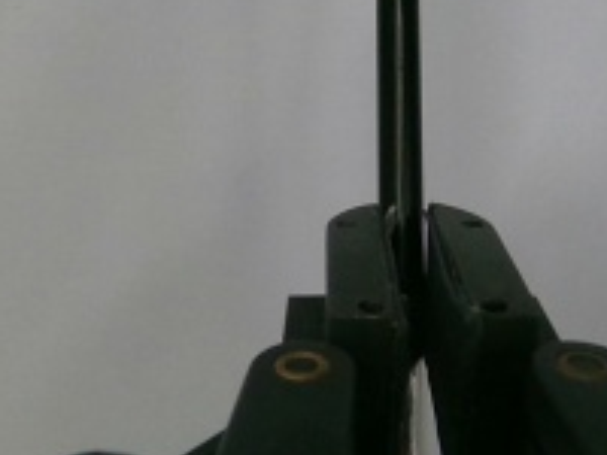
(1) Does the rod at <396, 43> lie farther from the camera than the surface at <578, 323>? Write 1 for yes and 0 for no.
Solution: 0
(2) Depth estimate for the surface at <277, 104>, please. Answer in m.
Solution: 0.168 m
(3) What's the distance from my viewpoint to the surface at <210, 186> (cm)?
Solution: 16.8 cm
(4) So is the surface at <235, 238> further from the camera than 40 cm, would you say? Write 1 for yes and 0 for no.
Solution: 0
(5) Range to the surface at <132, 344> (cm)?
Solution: 16.6 cm
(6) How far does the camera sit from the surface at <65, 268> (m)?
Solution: 0.172 m
